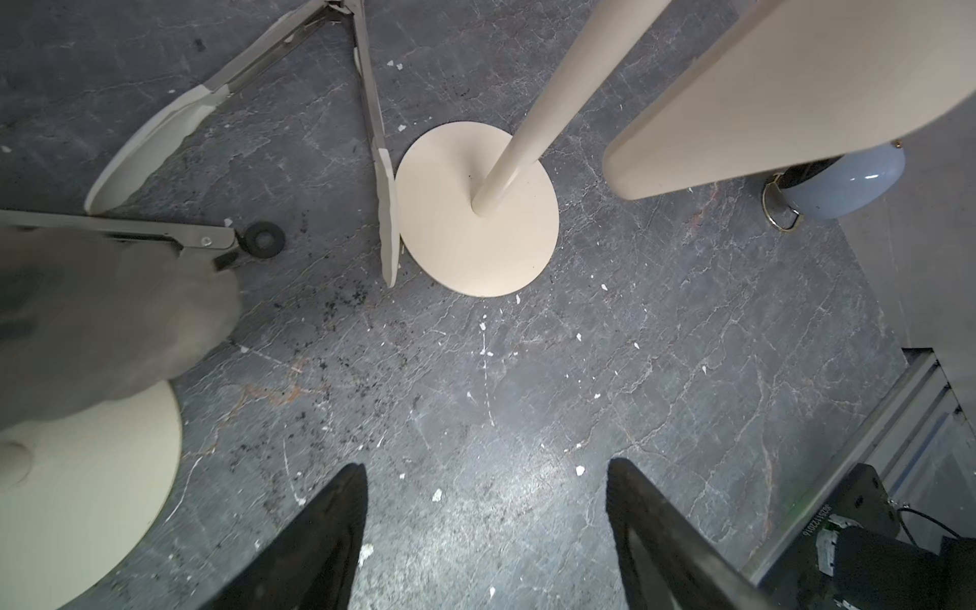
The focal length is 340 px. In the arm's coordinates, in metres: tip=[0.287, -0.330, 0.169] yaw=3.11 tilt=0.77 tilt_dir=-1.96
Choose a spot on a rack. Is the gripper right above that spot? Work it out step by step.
Rack: pixel (476, 252)
Spot straight below the gripper: (417, 424)
Offset right in the image: about 0.039 m
Offset up in the image: about 0.117 m
Image right, in the arm's axes = (cos(yaw), sin(yaw)) = (cos(3.11), sin(3.11)) = (-1.000, 0.032)
Image up, in the arm's axes = (-sin(yaw), cos(yaw)) = (-0.032, -1.000)
Move = offset right * image right + offset up * image up = 0.039 * (-1.000, 0.032) + 0.117 * (-0.032, -1.000) = (-0.043, -0.116) m
Target = tip + move = (0.287, -0.330) + (-0.043, -0.116) = (0.244, -0.446) m
Distance to move = sqrt((-0.043)^2 + (-0.116)^2) = 0.124 m
Lined up (within 0.02 m)? 0.124 >= 0.02, so no
